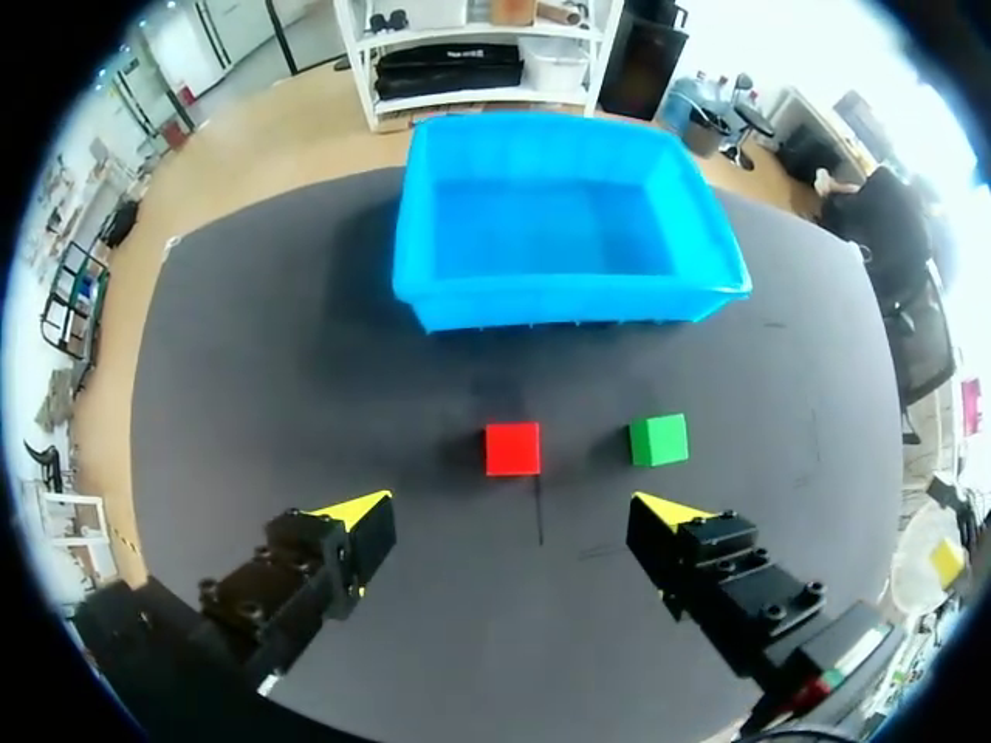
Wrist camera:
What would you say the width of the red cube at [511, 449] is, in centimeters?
3

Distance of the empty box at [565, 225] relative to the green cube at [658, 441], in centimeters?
18

